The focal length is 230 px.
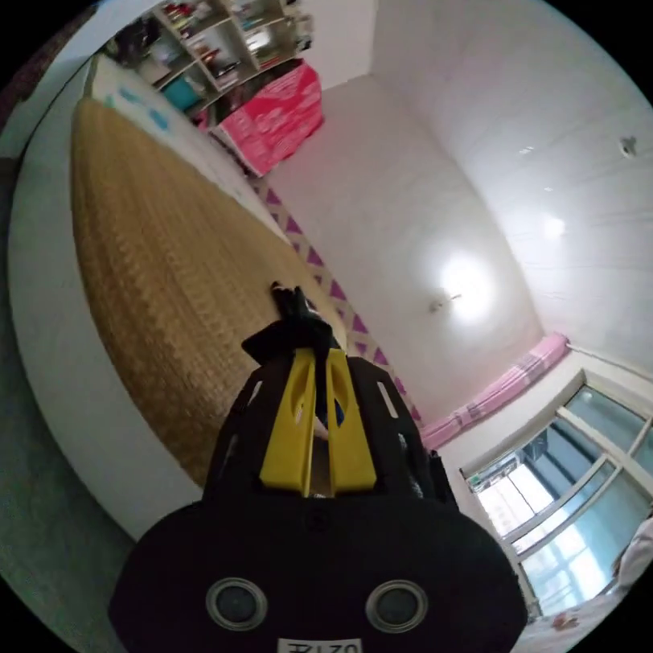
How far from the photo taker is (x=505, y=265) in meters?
2.180

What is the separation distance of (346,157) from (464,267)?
182.4cm

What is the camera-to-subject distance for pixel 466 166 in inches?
78.11

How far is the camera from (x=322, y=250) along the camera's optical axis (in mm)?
2495

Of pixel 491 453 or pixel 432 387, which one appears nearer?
pixel 491 453

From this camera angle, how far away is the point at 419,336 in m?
2.554

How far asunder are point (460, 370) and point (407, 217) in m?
1.924

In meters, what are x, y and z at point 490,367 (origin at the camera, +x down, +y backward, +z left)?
(0.488, -2.427, -2.117)

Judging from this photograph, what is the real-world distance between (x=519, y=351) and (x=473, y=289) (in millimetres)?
1112

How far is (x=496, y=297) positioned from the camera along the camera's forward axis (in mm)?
2281

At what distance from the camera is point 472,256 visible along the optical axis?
7.362 feet

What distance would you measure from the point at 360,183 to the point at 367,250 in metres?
0.773

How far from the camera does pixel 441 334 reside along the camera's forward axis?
2.500m

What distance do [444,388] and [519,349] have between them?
1.192 meters

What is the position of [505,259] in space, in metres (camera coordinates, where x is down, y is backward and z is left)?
(-0.851, -2.163, -2.131)

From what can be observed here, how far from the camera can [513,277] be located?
7.172 ft

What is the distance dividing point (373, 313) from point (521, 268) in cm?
199.6

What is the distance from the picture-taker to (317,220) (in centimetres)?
241.5

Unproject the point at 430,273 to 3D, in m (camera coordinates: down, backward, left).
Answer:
(-0.610, -2.383, -1.171)
